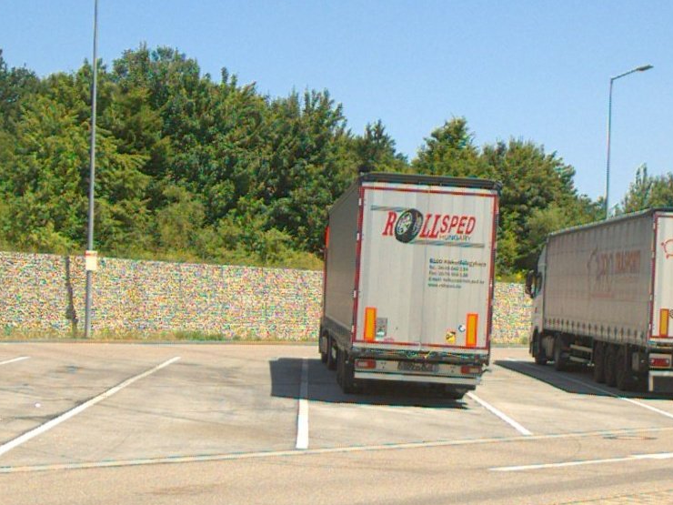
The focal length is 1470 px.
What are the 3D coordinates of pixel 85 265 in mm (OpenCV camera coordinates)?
(-8332, 415, 48771)

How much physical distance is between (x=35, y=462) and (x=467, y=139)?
5591cm

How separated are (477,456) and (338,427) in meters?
4.52

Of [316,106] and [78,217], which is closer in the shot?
[78,217]

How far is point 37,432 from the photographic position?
19140 millimetres

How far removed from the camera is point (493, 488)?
545 inches

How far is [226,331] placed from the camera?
2080 inches

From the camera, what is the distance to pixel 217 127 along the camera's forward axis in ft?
189

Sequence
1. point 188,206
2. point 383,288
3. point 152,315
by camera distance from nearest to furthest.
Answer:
point 383,288
point 152,315
point 188,206

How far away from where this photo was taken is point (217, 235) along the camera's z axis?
56.7 metres

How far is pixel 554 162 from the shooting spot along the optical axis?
7185 centimetres

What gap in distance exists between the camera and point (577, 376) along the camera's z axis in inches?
1549

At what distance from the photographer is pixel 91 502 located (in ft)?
40.6

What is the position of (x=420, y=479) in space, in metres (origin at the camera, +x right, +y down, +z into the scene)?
(0.85, 2.19, 14.86)

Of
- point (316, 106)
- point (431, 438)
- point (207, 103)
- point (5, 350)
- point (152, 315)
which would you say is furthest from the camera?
point (316, 106)

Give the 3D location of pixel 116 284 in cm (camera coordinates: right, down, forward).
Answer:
(-743, 104, 4974)

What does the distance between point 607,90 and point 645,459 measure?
53.6m

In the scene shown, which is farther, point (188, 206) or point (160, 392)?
point (188, 206)

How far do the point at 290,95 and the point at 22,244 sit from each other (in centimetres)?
1803

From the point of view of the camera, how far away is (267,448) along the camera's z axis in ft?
61.4

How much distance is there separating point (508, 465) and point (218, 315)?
36.7 metres

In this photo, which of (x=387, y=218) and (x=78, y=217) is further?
(x=78, y=217)

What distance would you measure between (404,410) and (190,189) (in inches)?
1260
